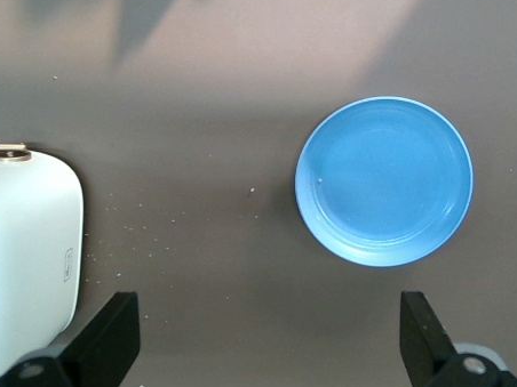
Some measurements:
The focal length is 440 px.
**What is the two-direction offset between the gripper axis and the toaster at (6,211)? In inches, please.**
left 9.8 inches, down 1.0 inches

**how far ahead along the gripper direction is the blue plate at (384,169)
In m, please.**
0.350 metres

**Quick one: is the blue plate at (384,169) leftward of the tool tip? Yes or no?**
no

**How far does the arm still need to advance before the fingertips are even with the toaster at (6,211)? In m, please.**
0.221 metres

